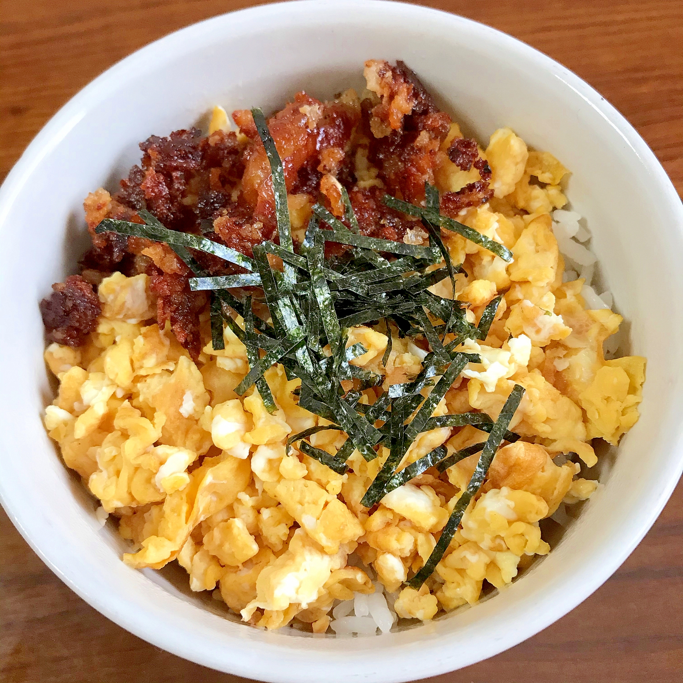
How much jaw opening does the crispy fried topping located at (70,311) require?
Maybe 12 millimeters.
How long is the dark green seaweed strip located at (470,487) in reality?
42 millimeters, roughly.
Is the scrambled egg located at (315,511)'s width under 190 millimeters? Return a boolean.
True
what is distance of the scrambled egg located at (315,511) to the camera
It's roughly 149 millimeters from the lens.
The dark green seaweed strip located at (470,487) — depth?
Estimated at 149 millimeters.
